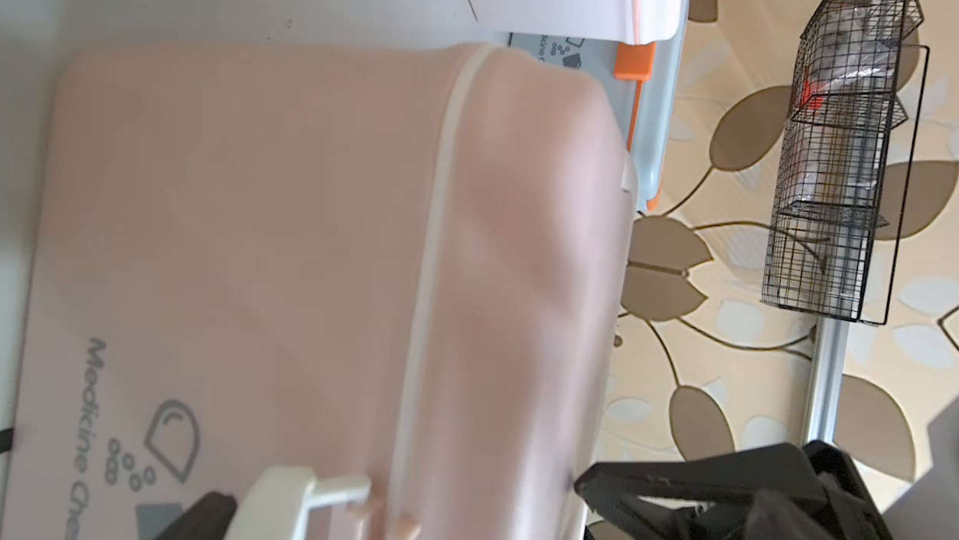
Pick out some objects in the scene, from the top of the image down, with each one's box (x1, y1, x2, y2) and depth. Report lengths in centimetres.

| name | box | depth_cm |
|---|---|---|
| white plastic container | [509, 18, 685, 212] | 43.7 |
| orange plastic object | [614, 42, 656, 83] | 43.6 |

